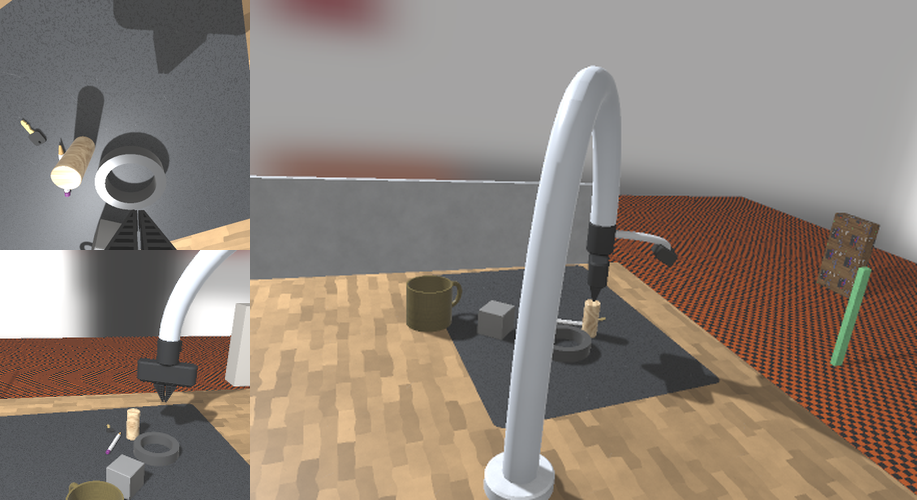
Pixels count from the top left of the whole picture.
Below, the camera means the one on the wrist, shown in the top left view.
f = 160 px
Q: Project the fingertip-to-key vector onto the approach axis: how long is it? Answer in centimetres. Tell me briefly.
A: Roughly 10.8 cm.
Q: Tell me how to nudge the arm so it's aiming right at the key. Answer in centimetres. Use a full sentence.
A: Move 13.7 cm left and 2.4 cm up to align with the key.
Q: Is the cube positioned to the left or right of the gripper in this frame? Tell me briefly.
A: Left.
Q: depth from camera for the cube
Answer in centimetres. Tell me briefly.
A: About 26.8 cm.
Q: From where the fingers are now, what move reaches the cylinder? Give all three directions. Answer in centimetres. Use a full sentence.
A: The move is 6.5 cm left, 1.9 cm up and 4.5 cm forward.
